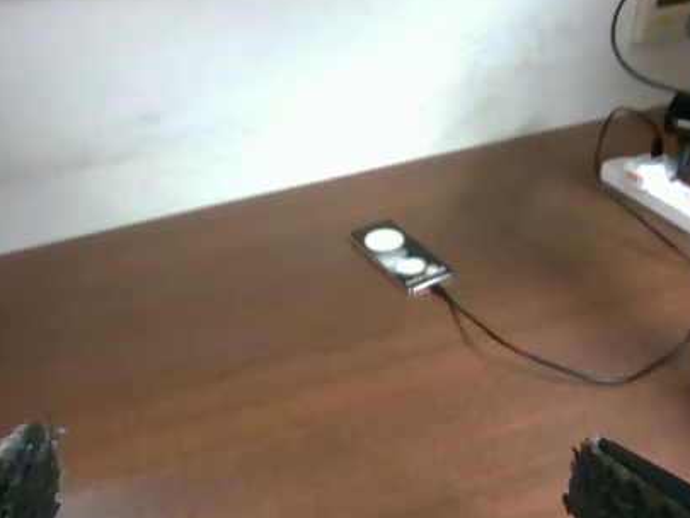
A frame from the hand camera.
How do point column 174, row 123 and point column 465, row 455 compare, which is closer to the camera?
point column 465, row 455
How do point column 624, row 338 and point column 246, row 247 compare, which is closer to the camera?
point column 624, row 338
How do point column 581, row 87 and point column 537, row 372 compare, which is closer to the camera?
point column 537, row 372
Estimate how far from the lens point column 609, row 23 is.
about 997 millimetres
